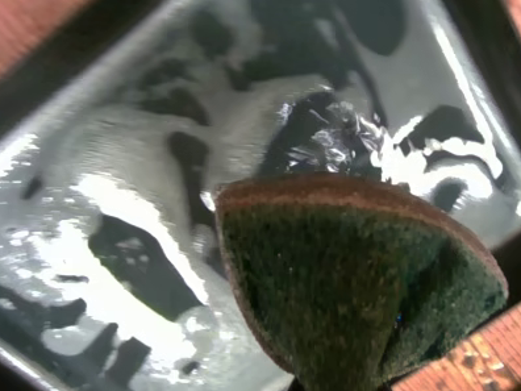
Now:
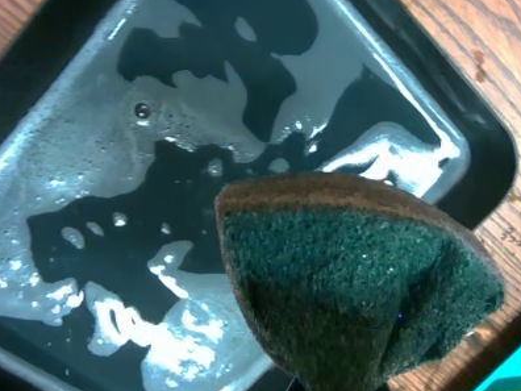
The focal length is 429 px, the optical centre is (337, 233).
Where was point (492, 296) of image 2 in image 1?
on the gripper
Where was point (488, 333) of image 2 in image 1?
[507, 383]
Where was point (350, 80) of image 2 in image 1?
[431, 108]
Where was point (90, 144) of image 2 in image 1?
[131, 129]
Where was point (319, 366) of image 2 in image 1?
on the gripper
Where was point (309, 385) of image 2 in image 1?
on the gripper
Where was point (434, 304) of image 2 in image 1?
on the gripper
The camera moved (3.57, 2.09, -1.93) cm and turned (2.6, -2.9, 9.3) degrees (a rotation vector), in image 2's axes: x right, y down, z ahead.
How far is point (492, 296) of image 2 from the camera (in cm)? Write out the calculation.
Match in image 1: it moves with the camera, so can't triangulate
Estimated depth ≈ 8.6 cm
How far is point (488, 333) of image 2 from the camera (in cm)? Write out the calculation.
Match in image 1: (507, 383)
Lens distortion: small
With the camera's turn undone = (507, 383) rotated by (-2.6, 2.9, -9.3) degrees = (560, 376)
Disparity in x = 560 − 488 = 72 px
Pixels from centre = 560 − 337 = 223 px
Depth = (focal length × move right − pixels from centre × move ahead) ÷ disparity = (429 × 3.57 − 223 × (-1.93)) ÷ 72 = (1531.53 − (-430.39)) ÷ 72 = 1961.92 ÷ 72 = 27.2 cm
